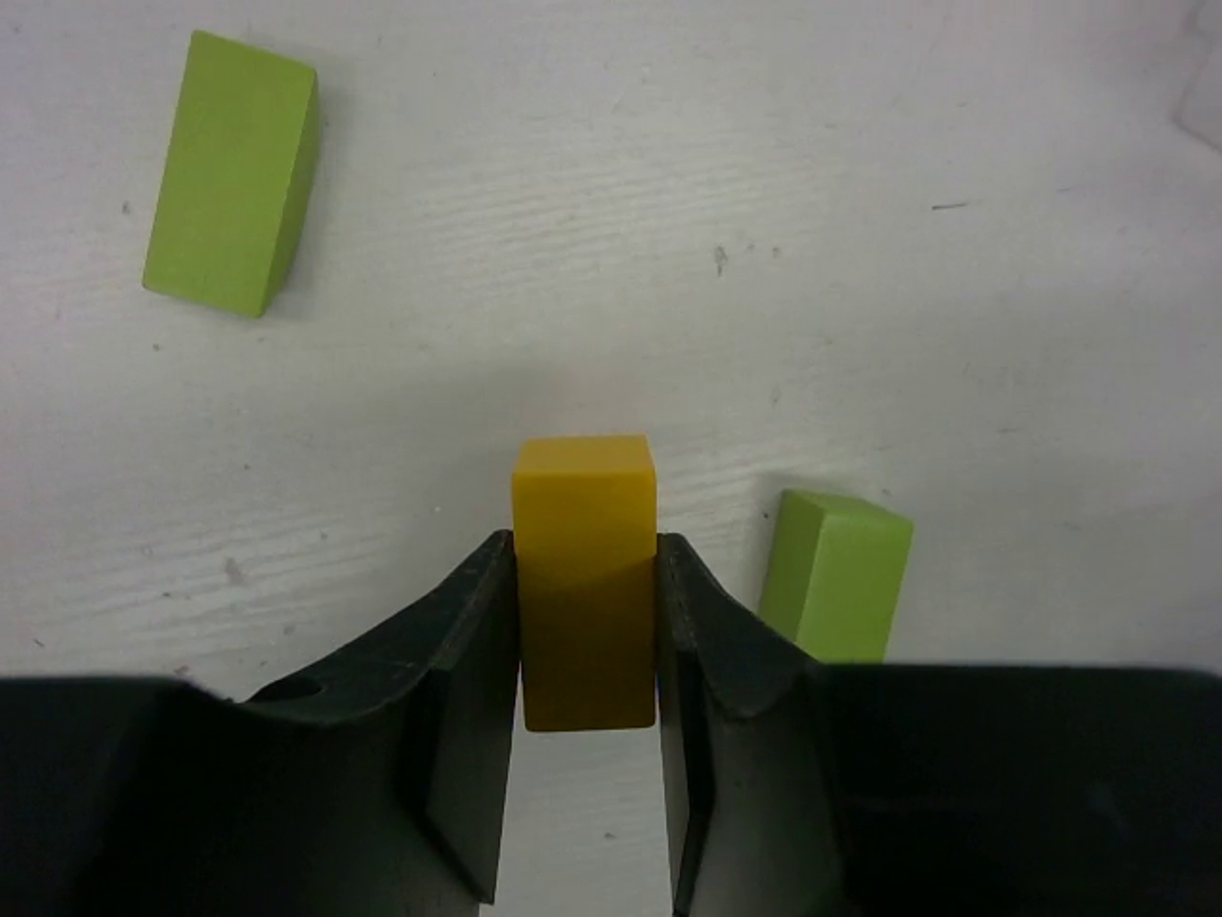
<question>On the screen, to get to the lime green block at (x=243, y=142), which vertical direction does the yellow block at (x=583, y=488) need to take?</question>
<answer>up</answer>
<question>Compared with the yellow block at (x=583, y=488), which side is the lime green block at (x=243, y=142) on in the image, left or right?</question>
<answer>left</answer>
